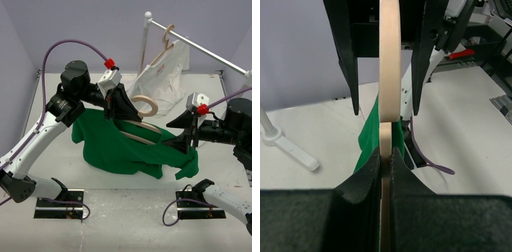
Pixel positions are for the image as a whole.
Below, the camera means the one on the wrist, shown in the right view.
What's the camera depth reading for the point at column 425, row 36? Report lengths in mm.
around 199 millimeters
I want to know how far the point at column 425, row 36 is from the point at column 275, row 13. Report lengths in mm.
around 548 millimeters
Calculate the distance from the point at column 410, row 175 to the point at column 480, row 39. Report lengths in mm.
around 3120 millimeters
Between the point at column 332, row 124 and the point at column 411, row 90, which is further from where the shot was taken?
the point at column 332, row 124
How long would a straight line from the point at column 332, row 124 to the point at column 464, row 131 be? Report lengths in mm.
around 452 millimeters
